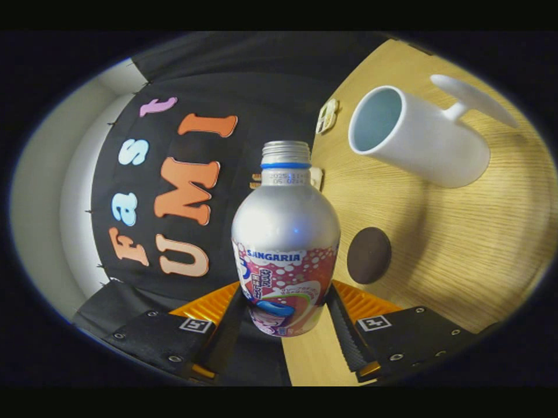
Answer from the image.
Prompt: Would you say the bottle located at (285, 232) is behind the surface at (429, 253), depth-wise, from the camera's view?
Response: No

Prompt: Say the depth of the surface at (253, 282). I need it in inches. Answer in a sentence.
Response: In camera coordinates, the surface at (253, 282) has a depth of 4.1 inches.

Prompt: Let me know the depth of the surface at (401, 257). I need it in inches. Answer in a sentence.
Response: In this image, the depth of the surface at (401, 257) is roughly 6.1 inches.

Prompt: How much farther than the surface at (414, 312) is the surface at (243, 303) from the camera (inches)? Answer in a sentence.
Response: The offset in depth of the surface at (243, 303) relative to the surface at (414, 312) is 2.2 inches.

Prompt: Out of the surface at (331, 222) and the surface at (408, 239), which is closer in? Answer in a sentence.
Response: Measured from the camera, the closer of the surface at (331, 222) and the surface at (408, 239) is the surface at (331, 222).

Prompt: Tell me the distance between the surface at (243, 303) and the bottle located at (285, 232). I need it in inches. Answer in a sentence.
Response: The real-world distance between the surface at (243, 303) and the bottle located at (285, 232) is approximately 3.1 inches.

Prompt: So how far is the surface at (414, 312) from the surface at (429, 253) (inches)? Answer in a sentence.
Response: The real-world distance between the surface at (414, 312) and the surface at (429, 253) is approximately 3.2 inches.

